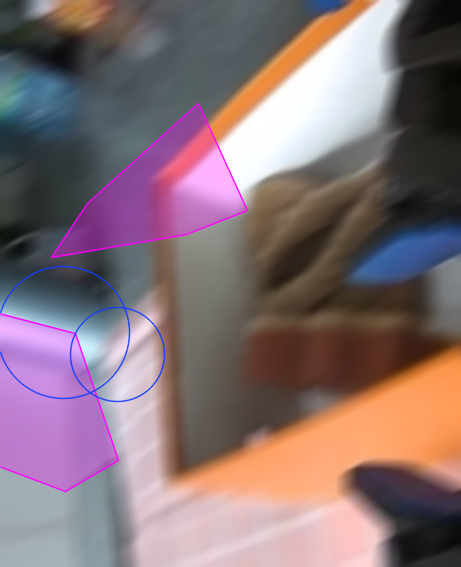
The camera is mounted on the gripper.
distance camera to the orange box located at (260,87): 13.5 inches
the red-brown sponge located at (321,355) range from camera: 11.6 inches
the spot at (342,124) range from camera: 14.7 inches
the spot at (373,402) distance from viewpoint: 8.4 inches
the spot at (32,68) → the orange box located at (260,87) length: 85.2 inches
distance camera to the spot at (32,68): 87.9 inches
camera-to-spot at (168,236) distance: 14.9 inches
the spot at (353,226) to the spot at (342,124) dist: 3.0 inches
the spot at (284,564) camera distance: 14.2 inches
